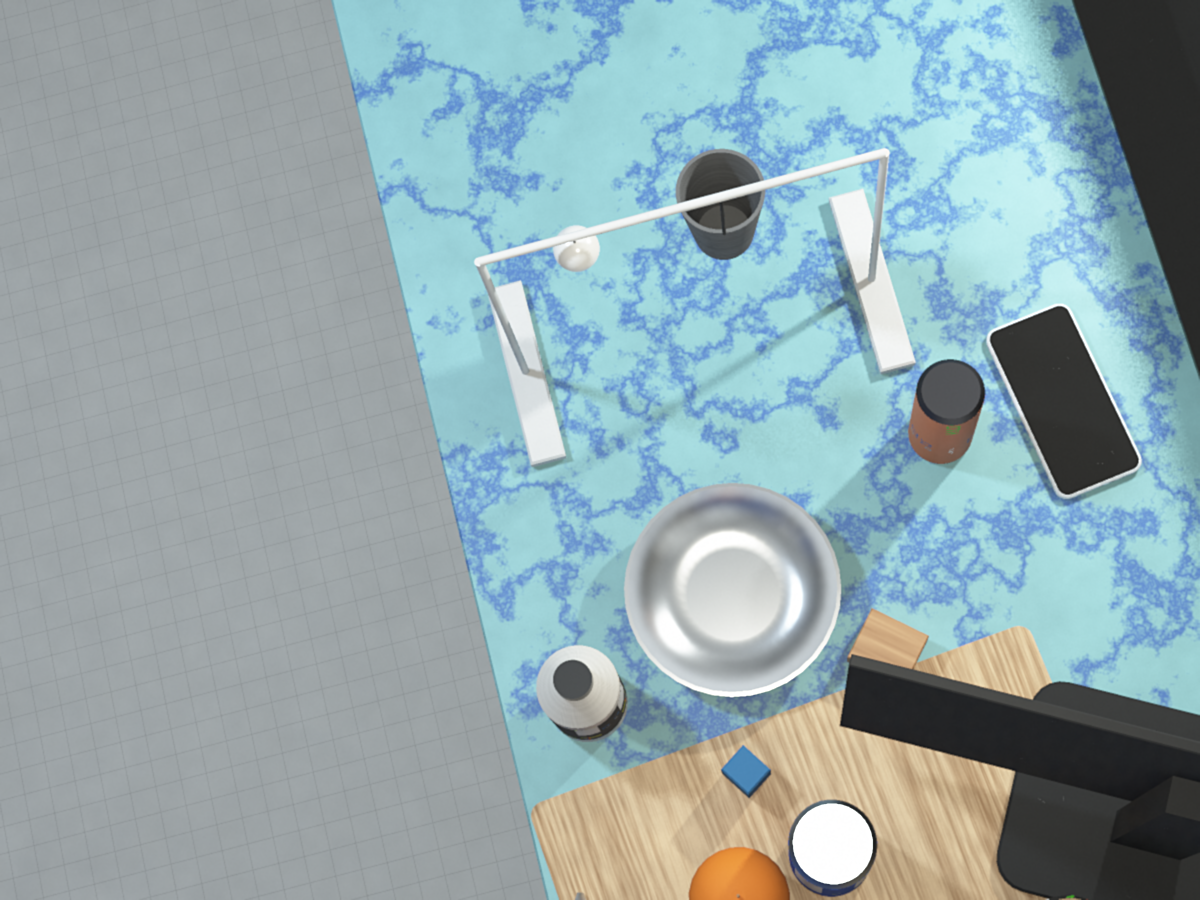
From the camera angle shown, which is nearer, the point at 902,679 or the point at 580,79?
the point at 902,679

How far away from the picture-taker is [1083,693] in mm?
1766

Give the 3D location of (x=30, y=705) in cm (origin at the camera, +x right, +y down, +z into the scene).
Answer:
(-68.8, 30.9, 267.9)

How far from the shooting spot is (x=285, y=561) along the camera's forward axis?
106.12 inches

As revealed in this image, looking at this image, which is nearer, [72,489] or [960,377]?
[960,377]

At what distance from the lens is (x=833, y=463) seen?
6.036 ft

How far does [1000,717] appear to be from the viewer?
1447 mm

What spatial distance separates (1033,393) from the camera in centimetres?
183.1

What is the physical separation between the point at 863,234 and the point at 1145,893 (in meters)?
0.584

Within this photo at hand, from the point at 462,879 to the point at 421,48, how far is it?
3.468 feet

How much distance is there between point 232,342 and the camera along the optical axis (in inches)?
109.07

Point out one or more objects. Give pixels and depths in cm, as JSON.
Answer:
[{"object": "block", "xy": [889, 641], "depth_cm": 177.4}, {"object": "phone", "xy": [1063, 401], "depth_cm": 182.7}]

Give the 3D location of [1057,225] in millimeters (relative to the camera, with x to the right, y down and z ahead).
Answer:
(386, -190, 1873)

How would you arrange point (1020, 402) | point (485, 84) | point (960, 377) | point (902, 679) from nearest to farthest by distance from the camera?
point (902, 679) < point (960, 377) < point (1020, 402) < point (485, 84)

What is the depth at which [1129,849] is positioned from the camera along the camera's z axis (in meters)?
1.734

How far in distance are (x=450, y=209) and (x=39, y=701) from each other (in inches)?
41.90

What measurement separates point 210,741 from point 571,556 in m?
0.958

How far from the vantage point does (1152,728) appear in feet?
5.757
